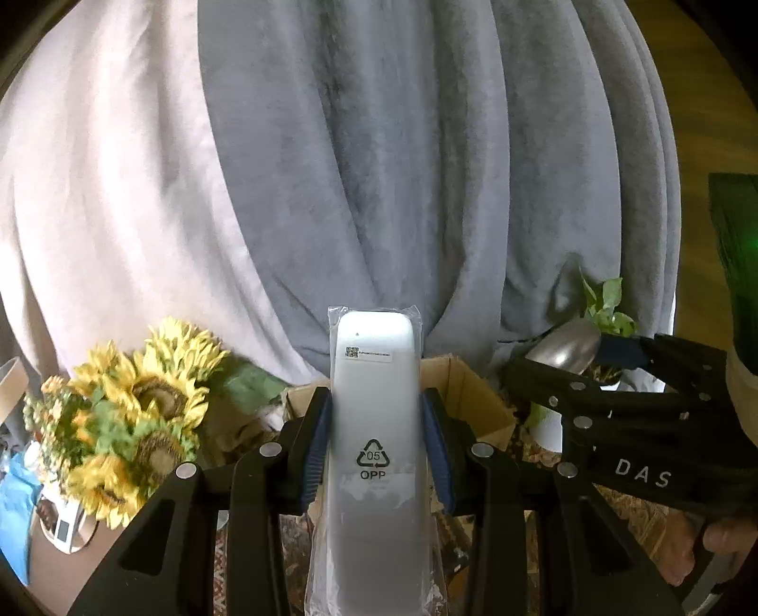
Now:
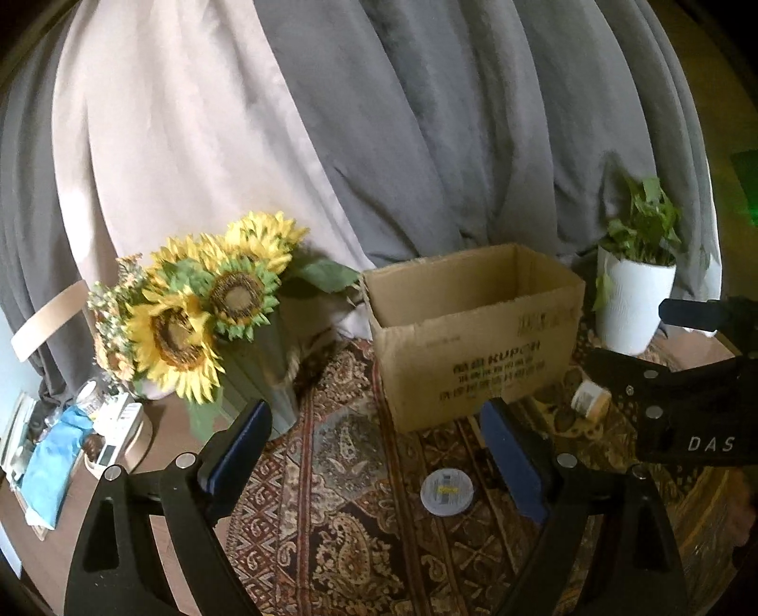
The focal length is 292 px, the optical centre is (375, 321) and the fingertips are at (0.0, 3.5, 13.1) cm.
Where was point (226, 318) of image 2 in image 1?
[154, 484]
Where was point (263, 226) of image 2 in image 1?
[178, 358]
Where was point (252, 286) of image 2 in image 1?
[172, 449]
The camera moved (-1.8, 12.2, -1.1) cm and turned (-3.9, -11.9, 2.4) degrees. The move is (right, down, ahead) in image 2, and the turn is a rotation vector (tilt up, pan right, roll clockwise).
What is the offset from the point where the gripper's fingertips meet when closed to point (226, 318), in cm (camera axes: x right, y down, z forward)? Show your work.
Same point in image 1: (154, 484)
Lens distortion: too large to triangulate
Estimated depth ≈ 20.0 cm
Right of the camera ≈ -11.3 cm
Down from the camera ≈ -0.2 cm
From the fingertips = (right, down, depth) − fingertips = (-11.3, -0.2, 20.0) − (0.0, 3.5, 13.1) = (-11.3, -3.7, 6.9) cm
Between the fingers? no
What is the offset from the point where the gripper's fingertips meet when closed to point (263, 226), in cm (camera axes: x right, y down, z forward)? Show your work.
Same point in image 1: (178, 358)
Lens distortion: too large to triangulate
Estimated depth ≈ 28.0 cm
Right of the camera ≈ -11.9 cm
Down from the camera ≈ -10.0 cm
From the fingertips = (right, down, depth) − fingertips = (-11.9, -10.0, 28.0) − (0.0, 3.5, 13.1) = (-11.9, -13.5, 14.9) cm
Between the fingers? no
